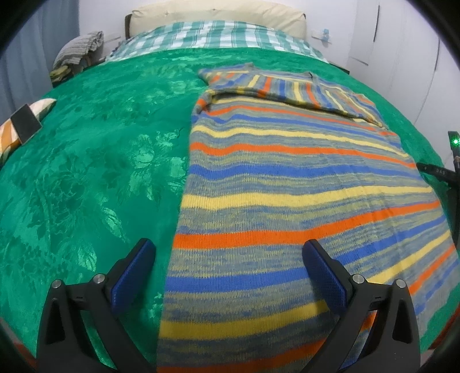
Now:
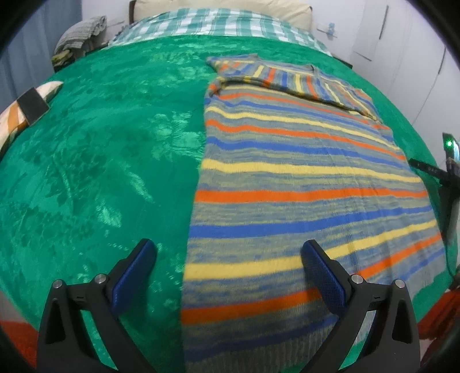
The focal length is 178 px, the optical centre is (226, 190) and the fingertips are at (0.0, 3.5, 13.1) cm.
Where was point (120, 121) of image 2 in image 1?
[101, 144]
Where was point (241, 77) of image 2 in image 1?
[233, 89]
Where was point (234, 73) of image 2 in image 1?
[226, 84]
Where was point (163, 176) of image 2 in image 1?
[141, 213]
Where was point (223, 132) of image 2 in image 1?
[210, 157]
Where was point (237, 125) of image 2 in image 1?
[227, 145]
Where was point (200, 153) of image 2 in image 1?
[183, 184]
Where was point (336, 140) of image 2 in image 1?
[343, 154]
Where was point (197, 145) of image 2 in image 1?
[181, 174]
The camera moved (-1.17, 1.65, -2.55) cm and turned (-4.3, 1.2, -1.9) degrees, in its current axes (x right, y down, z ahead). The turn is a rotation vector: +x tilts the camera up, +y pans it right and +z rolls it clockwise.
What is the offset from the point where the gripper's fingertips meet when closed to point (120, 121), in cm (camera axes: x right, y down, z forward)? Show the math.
Same point in image 1: (101, 144)
Lens distortion: too large to triangulate
Estimated depth ≈ 17.7 cm
Right of the camera ≈ -13.0 cm
Down from the camera ≈ -8.5 cm
From the fingertips = (right, down, depth) - fingertips = (-13.0, -8.5, 17.7) - (0.0, 3.5, 13.1) = (-13.0, -12.0, 4.6) cm
Between the fingers? no
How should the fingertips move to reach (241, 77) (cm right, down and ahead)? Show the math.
Same point in image 1: (233, 89)
Lens distortion: too large to triangulate
Estimated depth ≈ 23.4 cm
Right of the camera ≈ 2.2 cm
Down from the camera ≈ -17.4 cm
From the fingertips = (right, down, depth) - fingertips = (2.2, -17.4, 23.4) - (0.0, 3.5, 13.1) = (2.2, -20.9, 10.3) cm
Between the fingers? no
